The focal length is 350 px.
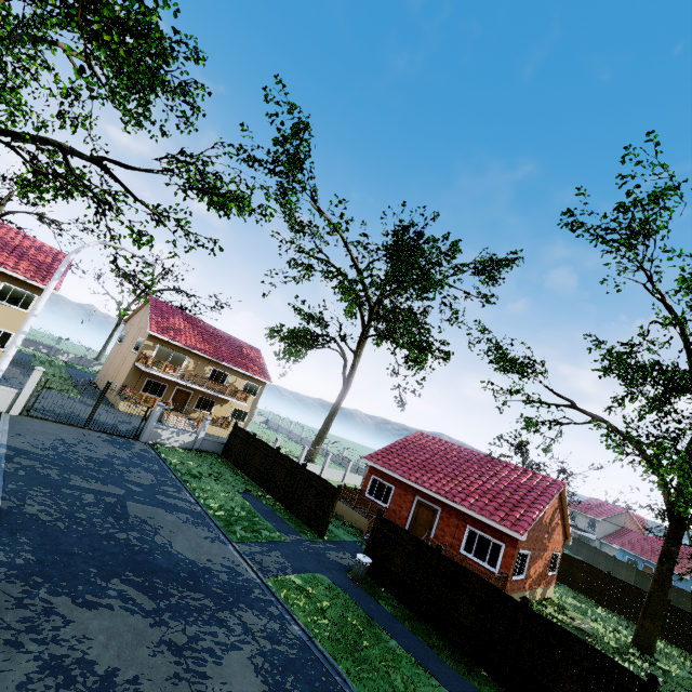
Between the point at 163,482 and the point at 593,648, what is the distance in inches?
666

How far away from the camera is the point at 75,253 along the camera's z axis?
12.1m

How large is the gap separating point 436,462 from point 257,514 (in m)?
12.0

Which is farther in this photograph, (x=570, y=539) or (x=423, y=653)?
(x=570, y=539)

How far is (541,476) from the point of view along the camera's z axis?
2138 cm

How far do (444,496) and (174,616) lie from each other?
1493 cm

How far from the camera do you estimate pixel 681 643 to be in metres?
22.8

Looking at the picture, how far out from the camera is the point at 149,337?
3027 centimetres

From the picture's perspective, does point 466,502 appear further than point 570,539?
No

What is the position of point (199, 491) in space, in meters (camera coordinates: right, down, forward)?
(-7.07, 7.02, 16.70)

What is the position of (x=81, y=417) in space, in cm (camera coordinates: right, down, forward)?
(-1638, 445, 2144)

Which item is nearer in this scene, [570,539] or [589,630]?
[589,630]

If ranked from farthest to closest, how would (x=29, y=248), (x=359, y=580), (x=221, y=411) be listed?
(x=221, y=411) > (x=29, y=248) > (x=359, y=580)

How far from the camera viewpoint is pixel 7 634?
248 inches

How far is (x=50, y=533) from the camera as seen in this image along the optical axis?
9477 millimetres

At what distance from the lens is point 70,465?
46.4ft

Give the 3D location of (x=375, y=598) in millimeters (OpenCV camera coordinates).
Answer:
(1119, 9503, 13023)

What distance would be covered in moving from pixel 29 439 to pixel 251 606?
12.7 metres

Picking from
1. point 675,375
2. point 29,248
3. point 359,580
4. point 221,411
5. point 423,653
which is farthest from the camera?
point 221,411

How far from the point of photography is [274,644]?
8688 mm

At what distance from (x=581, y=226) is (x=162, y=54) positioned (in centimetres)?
2245

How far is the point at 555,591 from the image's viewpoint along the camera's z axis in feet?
80.6

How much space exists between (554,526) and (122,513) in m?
23.0
